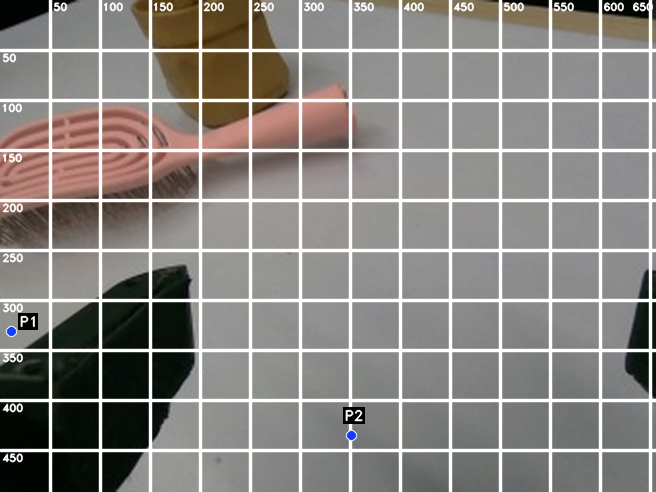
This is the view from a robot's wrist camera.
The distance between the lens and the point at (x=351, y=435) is 15.6 centimetres.
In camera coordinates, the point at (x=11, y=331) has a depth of 22.3 centimetres.
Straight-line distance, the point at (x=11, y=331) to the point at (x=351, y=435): 17.4 centimetres.
